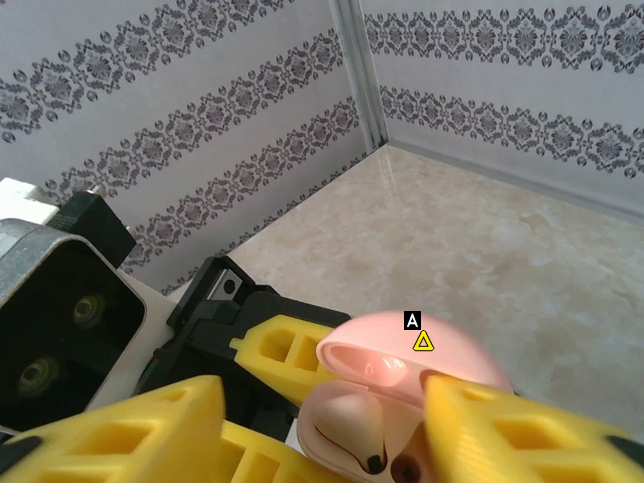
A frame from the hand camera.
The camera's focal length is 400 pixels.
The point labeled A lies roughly one inch from the fingertips.
